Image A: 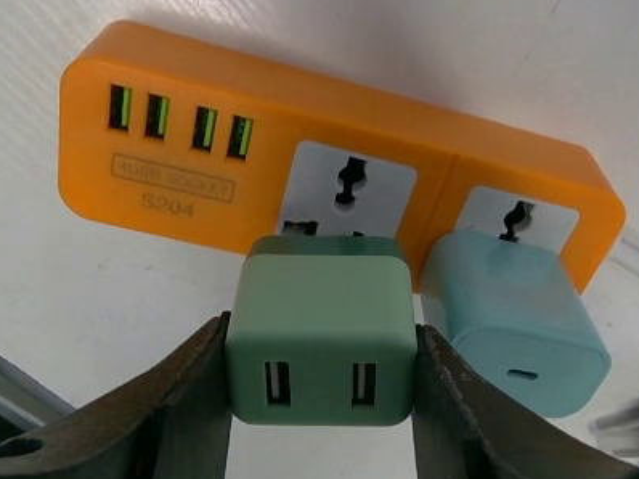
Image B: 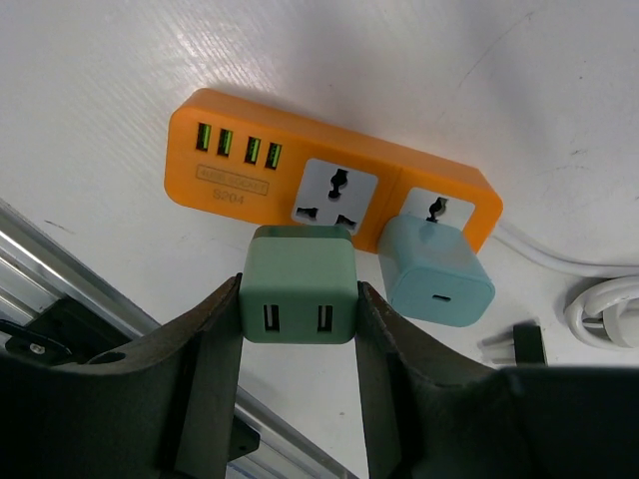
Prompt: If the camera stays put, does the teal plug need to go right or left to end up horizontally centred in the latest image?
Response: left

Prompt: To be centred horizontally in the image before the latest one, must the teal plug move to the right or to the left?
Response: left

